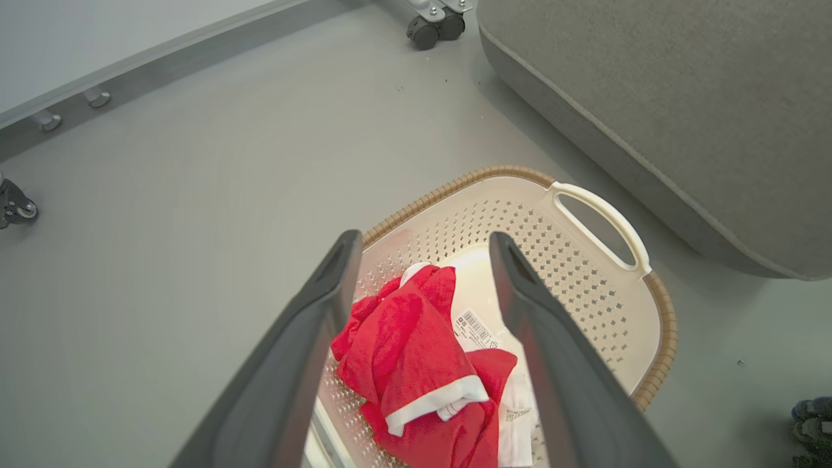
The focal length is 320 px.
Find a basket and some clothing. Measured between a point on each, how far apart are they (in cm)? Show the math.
Basket: at (662, 325), depth ≈ 25.9 cm
Clothing: at (409, 351), depth ≈ 27.8 cm
Offset across the image ≈ 21.2 cm
Depth offset = 27.8 − 25.9 = 1.9 cm
Total distance = √(offset across the image² + depth offset²) = √(21.2² + 1.9²) = 21.3 cm
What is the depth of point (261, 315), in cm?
39.9
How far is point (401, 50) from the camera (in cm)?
62.9
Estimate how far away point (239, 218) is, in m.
0.455
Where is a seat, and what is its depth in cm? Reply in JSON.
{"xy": [650, 84], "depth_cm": 33.0}
